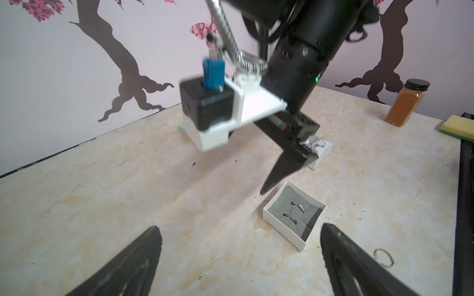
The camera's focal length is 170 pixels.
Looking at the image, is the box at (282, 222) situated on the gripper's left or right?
right
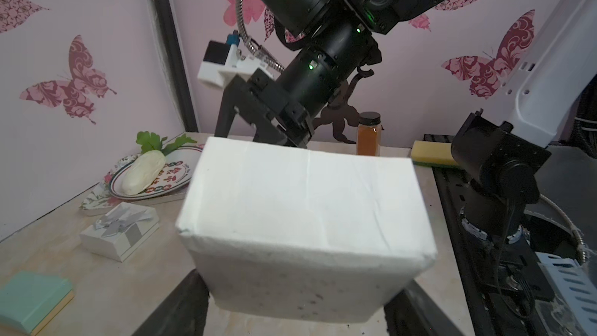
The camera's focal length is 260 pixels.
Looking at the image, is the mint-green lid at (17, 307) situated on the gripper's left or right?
left
